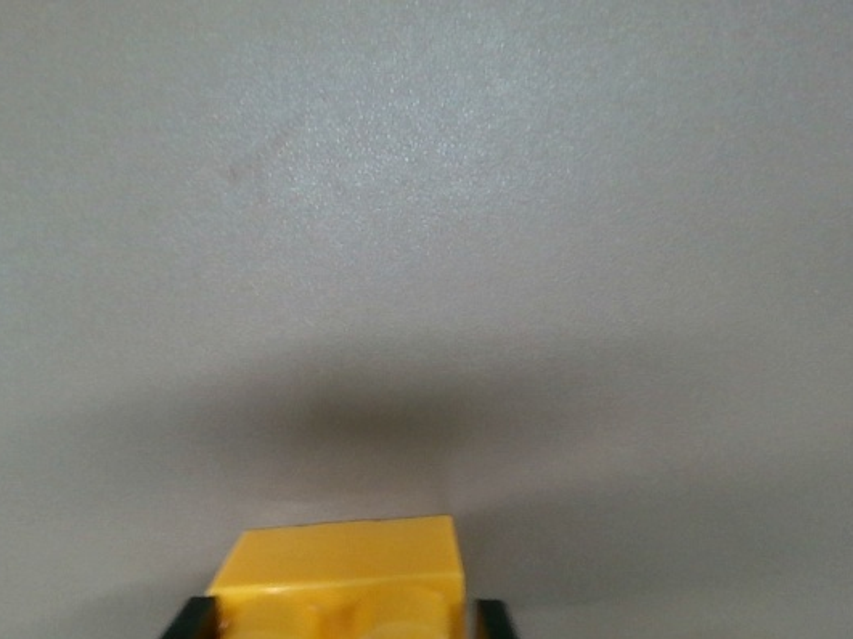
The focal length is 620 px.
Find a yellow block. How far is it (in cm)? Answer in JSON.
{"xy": [336, 606], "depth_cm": 14.9}
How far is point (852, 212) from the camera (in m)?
0.166
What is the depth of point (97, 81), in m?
0.162
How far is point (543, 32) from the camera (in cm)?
15.8
